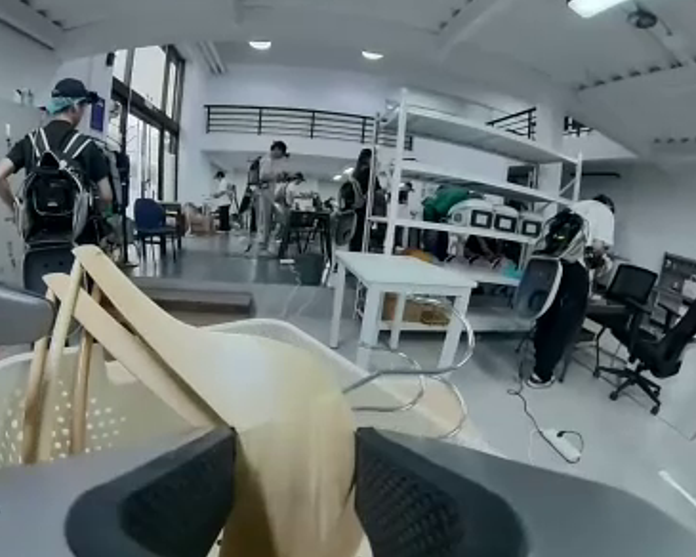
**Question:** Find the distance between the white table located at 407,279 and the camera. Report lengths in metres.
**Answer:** 1.41 m

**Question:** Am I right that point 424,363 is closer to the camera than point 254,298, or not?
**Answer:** yes

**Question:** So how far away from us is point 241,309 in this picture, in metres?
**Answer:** 2.42 m

